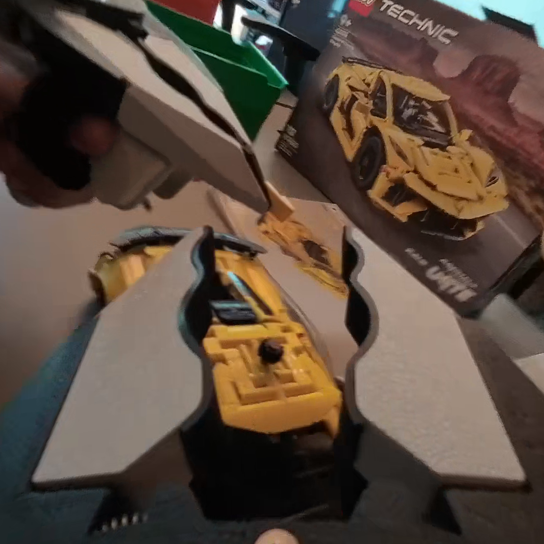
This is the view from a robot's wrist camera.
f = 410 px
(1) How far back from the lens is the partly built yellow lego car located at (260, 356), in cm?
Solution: 19.9
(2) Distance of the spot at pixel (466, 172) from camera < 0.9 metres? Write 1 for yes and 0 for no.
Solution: 1
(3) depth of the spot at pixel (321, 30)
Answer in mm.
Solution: 1250
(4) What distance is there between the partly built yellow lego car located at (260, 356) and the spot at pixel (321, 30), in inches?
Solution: 51.9
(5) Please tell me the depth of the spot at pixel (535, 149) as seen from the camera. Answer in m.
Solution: 0.397
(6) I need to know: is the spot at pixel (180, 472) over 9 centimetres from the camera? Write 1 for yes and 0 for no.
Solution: 0
